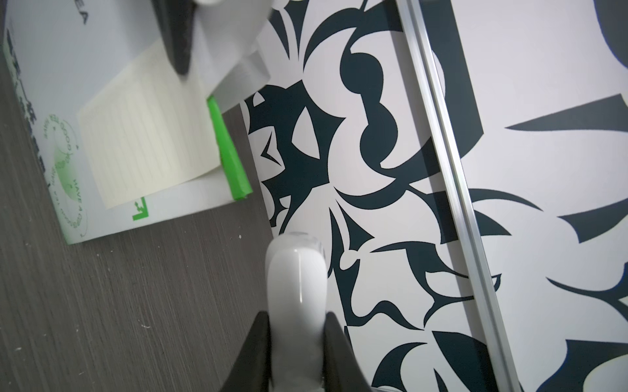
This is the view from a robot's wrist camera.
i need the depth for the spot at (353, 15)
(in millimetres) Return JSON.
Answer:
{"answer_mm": 432}
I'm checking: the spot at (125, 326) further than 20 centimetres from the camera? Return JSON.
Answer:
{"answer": true}
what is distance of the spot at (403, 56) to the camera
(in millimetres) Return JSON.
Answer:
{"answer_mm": 406}
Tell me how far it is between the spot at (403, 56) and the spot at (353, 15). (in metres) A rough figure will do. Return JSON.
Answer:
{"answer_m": 0.13}
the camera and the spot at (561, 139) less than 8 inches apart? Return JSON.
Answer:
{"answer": false}
